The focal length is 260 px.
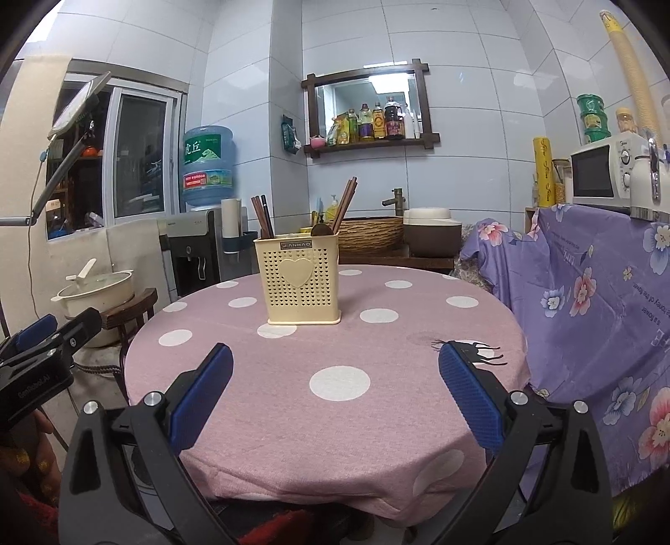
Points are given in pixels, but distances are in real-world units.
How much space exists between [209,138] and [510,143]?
1.557 metres

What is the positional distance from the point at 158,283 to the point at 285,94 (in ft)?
3.949

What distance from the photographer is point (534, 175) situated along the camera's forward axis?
3.463ft

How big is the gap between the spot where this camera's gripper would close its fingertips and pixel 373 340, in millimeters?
266

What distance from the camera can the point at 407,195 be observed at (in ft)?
4.403

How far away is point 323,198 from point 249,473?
1.475 m

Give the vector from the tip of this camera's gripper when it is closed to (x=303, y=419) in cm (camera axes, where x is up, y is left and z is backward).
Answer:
(-11.2, 3.3, -9.5)

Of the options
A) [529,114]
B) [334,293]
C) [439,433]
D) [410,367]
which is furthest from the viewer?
[529,114]

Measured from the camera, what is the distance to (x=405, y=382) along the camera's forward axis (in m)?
0.272

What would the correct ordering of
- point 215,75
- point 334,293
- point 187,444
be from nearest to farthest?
1. point 187,444
2. point 334,293
3. point 215,75

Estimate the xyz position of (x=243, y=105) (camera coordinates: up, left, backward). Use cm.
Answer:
(86.9, 48.9, -109.3)

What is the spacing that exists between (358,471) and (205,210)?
1.075m

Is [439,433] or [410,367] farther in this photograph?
[410,367]

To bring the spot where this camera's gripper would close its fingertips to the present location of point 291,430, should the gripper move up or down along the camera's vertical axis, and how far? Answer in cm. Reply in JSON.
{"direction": "down", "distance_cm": 11.6}

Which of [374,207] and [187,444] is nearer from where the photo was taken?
[187,444]

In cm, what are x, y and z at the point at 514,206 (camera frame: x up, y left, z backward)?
(35.7, -99.1, -115.0)

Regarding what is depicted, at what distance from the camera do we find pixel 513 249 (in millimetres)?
783

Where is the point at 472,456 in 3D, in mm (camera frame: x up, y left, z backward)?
(-180, -134, -175)

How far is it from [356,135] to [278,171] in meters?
0.480

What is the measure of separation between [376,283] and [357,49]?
4.969ft

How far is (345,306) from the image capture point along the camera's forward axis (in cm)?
52.7

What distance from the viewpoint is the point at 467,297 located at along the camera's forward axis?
51.7 cm

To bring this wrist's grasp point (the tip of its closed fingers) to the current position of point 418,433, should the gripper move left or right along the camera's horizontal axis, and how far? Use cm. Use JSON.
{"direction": "right", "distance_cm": 7.5}

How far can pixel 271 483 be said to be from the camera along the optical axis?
148mm

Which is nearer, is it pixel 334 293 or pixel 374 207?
pixel 334 293

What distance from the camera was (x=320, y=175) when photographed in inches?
58.01

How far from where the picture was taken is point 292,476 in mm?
156
